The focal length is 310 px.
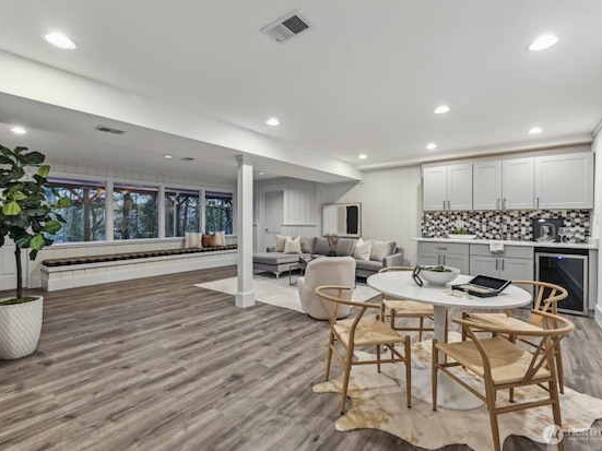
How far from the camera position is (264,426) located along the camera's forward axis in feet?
6.43

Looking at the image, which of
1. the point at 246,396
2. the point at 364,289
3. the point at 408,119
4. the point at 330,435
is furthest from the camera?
the point at 364,289

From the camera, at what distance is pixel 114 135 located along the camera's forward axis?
11.5 feet

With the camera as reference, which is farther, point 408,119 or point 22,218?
point 408,119

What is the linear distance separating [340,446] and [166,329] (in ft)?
8.57

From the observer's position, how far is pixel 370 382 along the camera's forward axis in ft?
8.07

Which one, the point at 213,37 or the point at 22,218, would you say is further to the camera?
the point at 22,218

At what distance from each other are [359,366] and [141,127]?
10.4 ft

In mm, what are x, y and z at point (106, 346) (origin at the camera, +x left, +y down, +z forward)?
(2001, 1248, 3143)

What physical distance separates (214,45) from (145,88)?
44.7 inches

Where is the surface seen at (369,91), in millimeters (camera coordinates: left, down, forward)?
(-680, -1330, 3089)

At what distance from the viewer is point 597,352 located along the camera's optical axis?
3.12 metres

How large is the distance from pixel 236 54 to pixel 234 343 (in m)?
2.72

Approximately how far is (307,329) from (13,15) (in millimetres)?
3649

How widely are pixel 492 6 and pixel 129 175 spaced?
7491mm

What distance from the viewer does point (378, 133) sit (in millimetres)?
4583

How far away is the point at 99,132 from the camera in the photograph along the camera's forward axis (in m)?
3.38

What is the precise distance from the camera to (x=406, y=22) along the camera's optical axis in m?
2.02

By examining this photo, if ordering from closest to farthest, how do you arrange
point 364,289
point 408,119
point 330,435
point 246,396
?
point 330,435 → point 246,396 → point 408,119 → point 364,289

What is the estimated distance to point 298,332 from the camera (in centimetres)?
358

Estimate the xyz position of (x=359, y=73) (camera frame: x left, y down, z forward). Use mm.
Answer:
(-516, -1332, 2736)

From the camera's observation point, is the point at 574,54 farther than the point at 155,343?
No

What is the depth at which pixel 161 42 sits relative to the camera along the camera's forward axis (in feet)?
7.30
